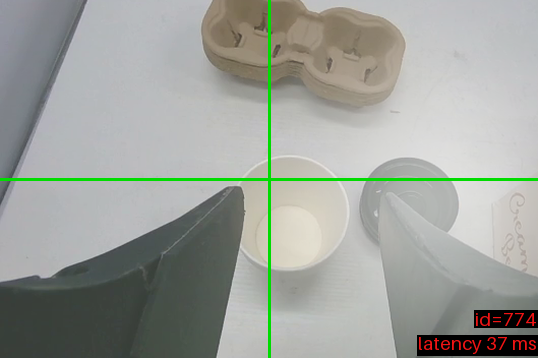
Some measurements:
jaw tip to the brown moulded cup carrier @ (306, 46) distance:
11.7 inches
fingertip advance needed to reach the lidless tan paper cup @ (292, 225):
4.0 inches
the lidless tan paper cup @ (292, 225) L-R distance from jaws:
Left 1.0 inches
